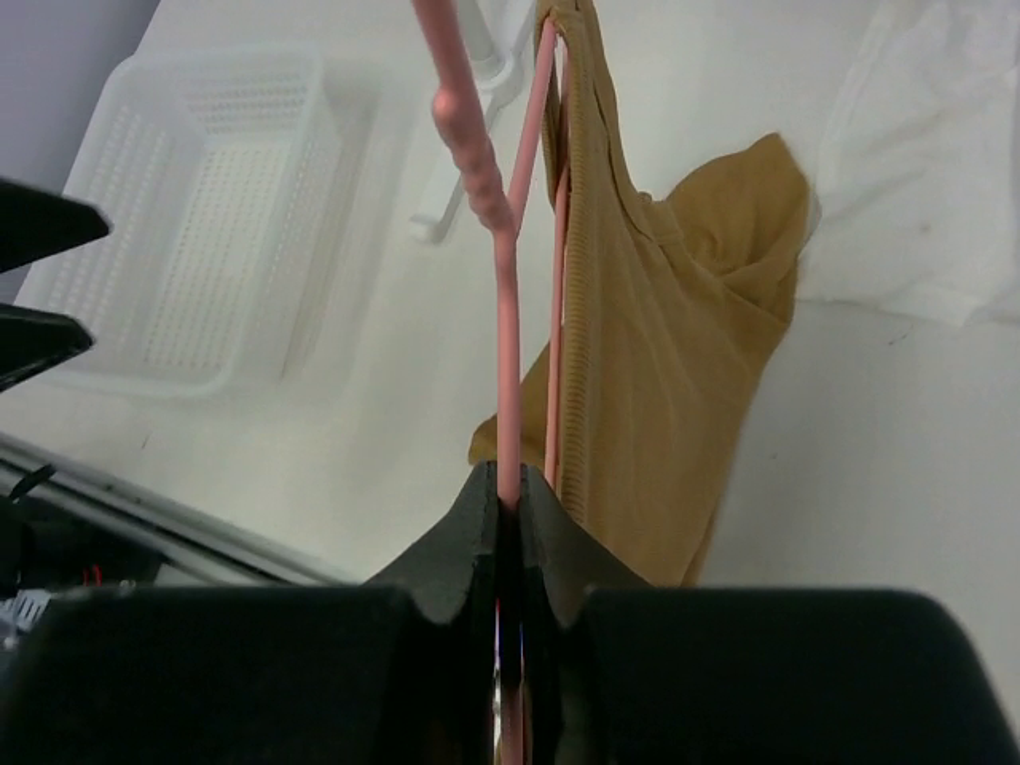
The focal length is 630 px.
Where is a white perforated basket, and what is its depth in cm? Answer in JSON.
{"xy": [211, 152], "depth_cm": 70.6}
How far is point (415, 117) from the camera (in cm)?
64.3
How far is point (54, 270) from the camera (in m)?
0.619
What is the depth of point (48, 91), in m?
0.765
